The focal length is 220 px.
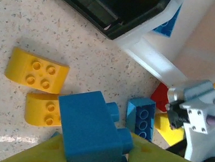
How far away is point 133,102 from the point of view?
0.29 meters

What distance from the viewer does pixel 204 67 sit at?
0.27 m

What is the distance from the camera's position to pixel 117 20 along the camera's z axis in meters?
0.21

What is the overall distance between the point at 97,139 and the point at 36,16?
7.05 inches

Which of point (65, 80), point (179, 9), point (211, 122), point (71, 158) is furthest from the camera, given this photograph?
point (179, 9)

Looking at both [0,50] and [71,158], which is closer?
[71,158]

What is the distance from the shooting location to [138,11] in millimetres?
203

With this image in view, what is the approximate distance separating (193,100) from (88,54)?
0.409ft

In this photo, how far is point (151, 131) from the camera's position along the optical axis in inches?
11.84

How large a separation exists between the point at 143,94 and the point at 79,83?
0.10m

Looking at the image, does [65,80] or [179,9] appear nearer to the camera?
[65,80]

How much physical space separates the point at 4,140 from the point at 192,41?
0.27 m

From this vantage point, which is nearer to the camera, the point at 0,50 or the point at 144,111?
the point at 0,50

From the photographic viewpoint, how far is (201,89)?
7.91 inches

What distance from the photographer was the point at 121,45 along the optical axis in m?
0.23

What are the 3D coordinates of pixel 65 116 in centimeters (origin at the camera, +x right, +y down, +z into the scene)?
(-1.6, 1.4, 8.5)

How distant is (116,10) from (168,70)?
0.09 metres

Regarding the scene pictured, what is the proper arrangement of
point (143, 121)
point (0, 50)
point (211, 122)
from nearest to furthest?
point (211, 122), point (0, 50), point (143, 121)

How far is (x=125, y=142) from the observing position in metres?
0.08

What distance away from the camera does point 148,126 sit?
30.0cm

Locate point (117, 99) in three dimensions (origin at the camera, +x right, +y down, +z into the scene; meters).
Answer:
(0.013, 0.024, 0.292)

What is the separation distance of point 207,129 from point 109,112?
13.0cm

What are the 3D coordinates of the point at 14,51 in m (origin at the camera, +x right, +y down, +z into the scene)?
(-0.094, -0.030, 0.213)
